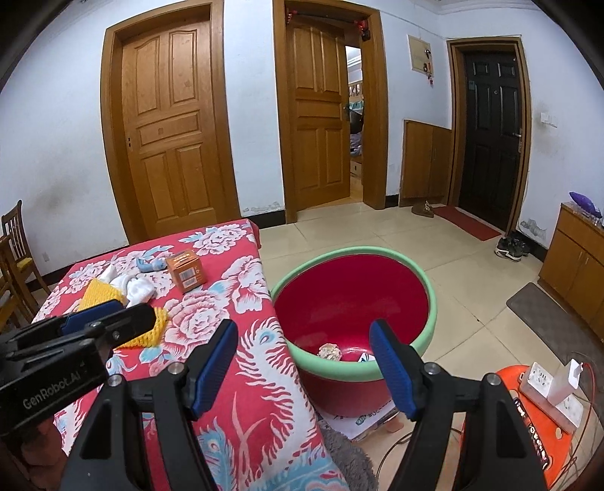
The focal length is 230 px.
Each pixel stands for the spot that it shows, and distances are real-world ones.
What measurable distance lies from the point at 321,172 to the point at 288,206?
567 millimetres

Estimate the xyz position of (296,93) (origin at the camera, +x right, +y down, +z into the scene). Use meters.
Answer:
(-0.051, -1.394, 1.543)

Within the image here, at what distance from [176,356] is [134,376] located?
5.8 centimetres

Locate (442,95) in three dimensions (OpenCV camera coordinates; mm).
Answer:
(1436, -1708, 1571)

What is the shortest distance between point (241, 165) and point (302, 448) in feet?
5.475

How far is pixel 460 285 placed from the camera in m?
1.077

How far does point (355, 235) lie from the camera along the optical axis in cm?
164.4

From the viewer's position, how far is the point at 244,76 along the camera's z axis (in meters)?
1.175

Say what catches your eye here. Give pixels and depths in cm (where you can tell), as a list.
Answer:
- white power strip (539,380)
- grey mat (555,321)
- orange stool (510,378)
- crumpled paper ball (329,352): 45.7 cm
- wooden cabinet (578,264)

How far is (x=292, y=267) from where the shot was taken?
133.4 cm

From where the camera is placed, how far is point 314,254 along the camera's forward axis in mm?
1448

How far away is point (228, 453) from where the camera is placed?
0.415ft

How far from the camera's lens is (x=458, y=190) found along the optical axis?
208.6cm

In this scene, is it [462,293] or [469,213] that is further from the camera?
[469,213]

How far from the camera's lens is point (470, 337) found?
774mm

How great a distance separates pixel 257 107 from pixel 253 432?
171.5 cm

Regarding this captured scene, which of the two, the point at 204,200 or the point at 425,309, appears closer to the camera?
the point at 425,309

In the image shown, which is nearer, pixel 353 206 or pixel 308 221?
pixel 308 221
